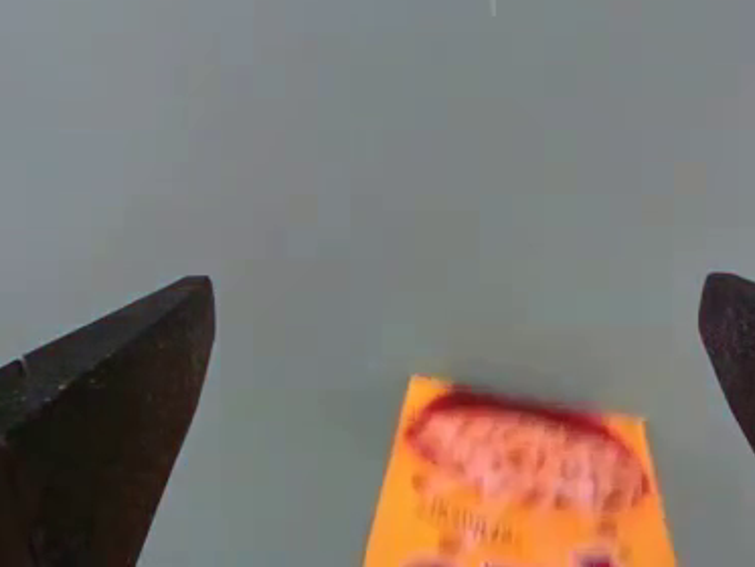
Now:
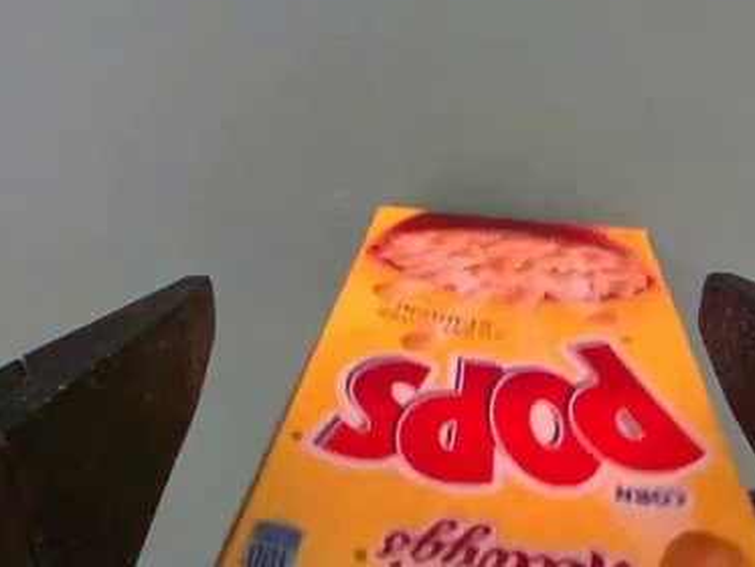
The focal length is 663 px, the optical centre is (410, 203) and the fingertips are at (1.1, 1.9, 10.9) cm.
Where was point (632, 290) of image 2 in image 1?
[630, 497]
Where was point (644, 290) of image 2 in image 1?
[640, 498]
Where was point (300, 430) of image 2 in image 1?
out of view
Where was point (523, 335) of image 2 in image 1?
[538, 544]
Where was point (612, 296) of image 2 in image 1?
[612, 503]
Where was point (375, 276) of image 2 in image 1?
[412, 466]
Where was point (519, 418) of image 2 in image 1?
out of view
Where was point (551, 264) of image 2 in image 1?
[561, 461]
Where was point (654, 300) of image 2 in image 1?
[648, 509]
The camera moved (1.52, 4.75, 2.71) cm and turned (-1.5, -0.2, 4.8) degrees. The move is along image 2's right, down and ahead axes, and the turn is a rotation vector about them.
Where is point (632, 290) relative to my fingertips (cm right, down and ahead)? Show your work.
Same point in image 1: (630, 497)
Lens distortion: small
Corrected for the turn = (630, 497) rotated by (1.5, 0.2, -4.8) degrees = (653, 458)
Shift in y = 458 - 290 = 168 px
Pixels from centre = 458 - 203 = 255 px
Depth = (focal length × move down - pixels from centre × move ahead) / shift = (663 × 4.75 - 255 × 2.71) / 168 = (3149.25 - 691.05) / 168 = 2458.2 / 168 = 14.6 cm
Right of the camera = (x - centre x) × depth / focal length = (632 - 410) × 14.6 / 663 = 4.9 cm
Down from the camera = (y - centre y) × depth / focal length = (290 - 203) × 14.6 / 663 = 1.9 cm
From the fingertips = (right, down, depth) - fingertips = (4.9, 1.9, 14.6) - (1.1, 1.9, 10.9) = (3.8, 0.0, 3.7) cm
Would the fingertips close on that exact spot? no
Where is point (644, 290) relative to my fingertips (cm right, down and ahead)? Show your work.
Same point in image 1: (640, 498)
Lens distortion: small
Corrected for the turn = (640, 498) rotated by (1.5, 0.2, -4.8) degrees = (663, 458)
Shift in y = 458 - 290 = 168 px
Pixels from centre = 458 - 203 = 255 px
Depth = (focal length × move down - pixels from centre × move ahead) / shift = (663 × 4.75 - 255 × 2.71) / 168 = (3149.25 - 691.05) / 168 = 2458.2 / 168 = 14.6 cm
Right of the camera = (x - centre x) × depth / focal length = (644 - 410) × 14.6 / 663 = 5.2 cm
Down from the camera = (y - centre y) × depth / focal length = (290 - 203) × 14.6 / 663 = 1.9 cm
From the fingertips = (right, down, depth) - fingertips = (5.2, 1.9, 14.6) - (1.1, 1.9, 10.9) = (4.1, 0.0, 3.7) cm
Would the fingertips close on that exact spot? no
